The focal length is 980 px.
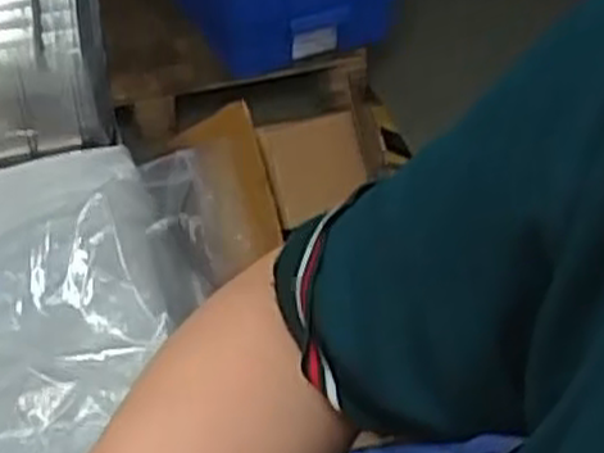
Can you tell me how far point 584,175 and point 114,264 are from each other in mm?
271

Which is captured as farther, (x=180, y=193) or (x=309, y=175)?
(x=309, y=175)

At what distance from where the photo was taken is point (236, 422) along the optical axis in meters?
0.349

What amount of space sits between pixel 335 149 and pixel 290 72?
908 mm

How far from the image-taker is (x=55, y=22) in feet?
1.748

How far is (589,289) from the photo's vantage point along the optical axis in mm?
247

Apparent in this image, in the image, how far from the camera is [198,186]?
1.664 feet

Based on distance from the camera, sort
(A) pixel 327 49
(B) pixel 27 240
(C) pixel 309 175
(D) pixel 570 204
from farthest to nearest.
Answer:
(A) pixel 327 49, (C) pixel 309 175, (B) pixel 27 240, (D) pixel 570 204

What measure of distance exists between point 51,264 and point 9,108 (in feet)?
0.341

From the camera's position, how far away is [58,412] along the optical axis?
40.9cm

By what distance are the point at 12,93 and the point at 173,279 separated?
0.133 meters

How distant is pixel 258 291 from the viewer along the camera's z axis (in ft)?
1.260

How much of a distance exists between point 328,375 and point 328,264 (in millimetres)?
40

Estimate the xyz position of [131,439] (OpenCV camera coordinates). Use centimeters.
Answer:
(-5.9, 7.4, 33.5)

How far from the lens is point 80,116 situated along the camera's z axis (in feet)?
1.732

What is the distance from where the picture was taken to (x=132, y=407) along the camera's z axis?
0.345m

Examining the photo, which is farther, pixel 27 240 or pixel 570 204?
pixel 27 240

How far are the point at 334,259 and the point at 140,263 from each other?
0.147 meters

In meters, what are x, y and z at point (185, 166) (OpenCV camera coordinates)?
(-0.059, -0.030, 0.498)

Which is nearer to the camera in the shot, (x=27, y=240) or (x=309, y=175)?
(x=27, y=240)

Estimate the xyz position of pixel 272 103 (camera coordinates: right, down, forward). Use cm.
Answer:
(-5.6, -22.1, 181.3)

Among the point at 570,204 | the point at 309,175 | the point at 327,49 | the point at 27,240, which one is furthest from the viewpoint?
the point at 327,49

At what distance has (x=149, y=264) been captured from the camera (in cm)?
47.0
